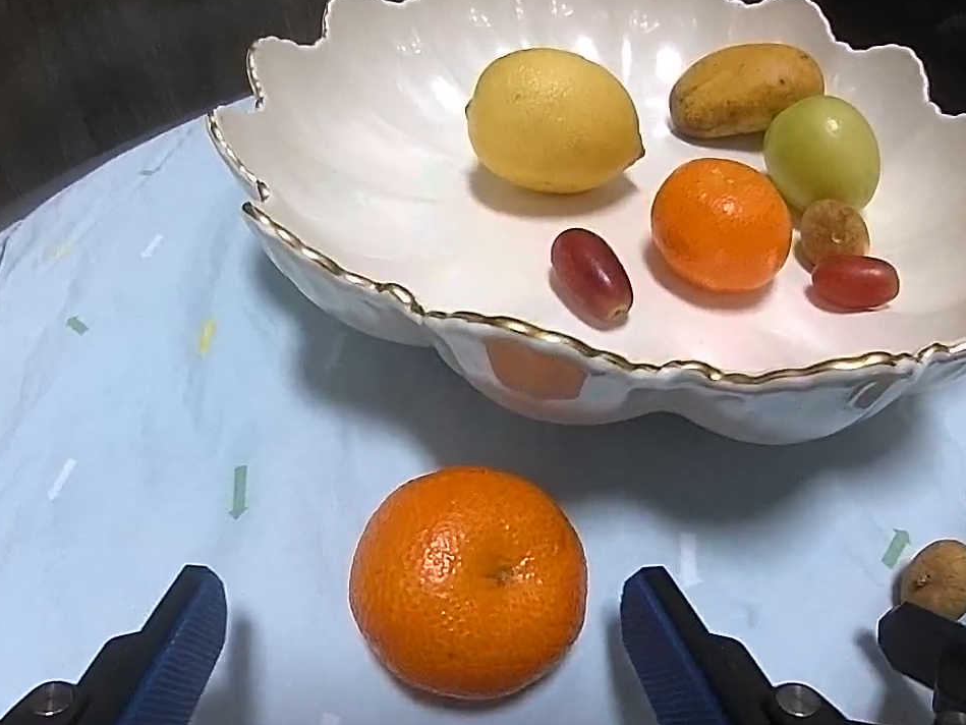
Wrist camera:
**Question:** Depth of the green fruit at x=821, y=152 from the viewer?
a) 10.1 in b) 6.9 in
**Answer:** b) 6.9 in

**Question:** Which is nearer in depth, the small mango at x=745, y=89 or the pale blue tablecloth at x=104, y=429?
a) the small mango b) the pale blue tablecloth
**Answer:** b) the pale blue tablecloth

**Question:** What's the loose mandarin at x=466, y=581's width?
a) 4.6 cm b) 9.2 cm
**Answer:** a) 4.6 cm

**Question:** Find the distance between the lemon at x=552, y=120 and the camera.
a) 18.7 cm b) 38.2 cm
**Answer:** a) 18.7 cm

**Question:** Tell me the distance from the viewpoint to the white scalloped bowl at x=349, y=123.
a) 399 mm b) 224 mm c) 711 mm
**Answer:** b) 224 mm

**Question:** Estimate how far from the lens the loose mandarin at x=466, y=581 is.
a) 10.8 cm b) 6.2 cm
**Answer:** a) 10.8 cm

